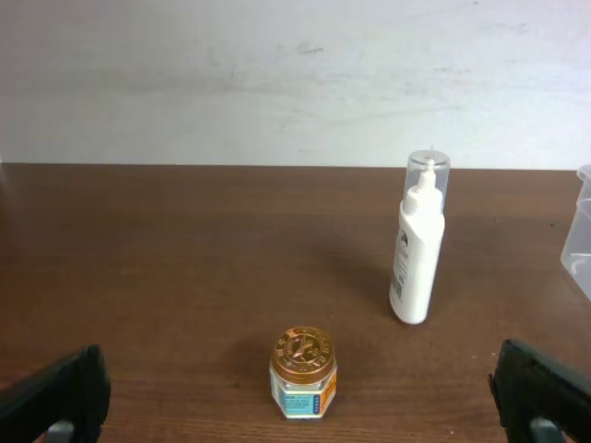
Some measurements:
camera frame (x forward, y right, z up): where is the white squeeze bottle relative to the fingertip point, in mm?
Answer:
[201, 84, 25]
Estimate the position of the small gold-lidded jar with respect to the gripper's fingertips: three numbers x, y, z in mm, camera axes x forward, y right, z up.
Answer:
[153, -2, -58]
